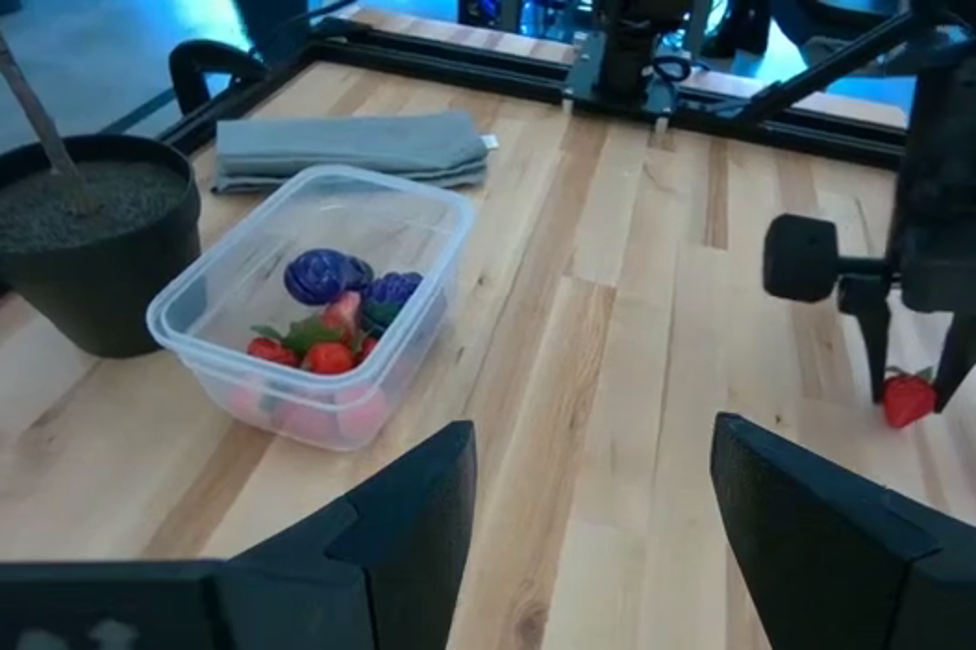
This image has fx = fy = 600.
[request] Is the strawberry at (910, 397) to the gripper's left or to its right?
[reply] Right
[request] Where does the black pot at (91, 284) sit laterally compared with the fingertips?
[reply] Left 25.2 centimetres
[request] What's the along-axis gap between the gripper tips and the black pot at (91, 284)?
[reply] About 21.5 centimetres
[request] How far ahead along the tool axis is the strawberry at (910, 397) from the TCP?
[reply] About 24.8 centimetres
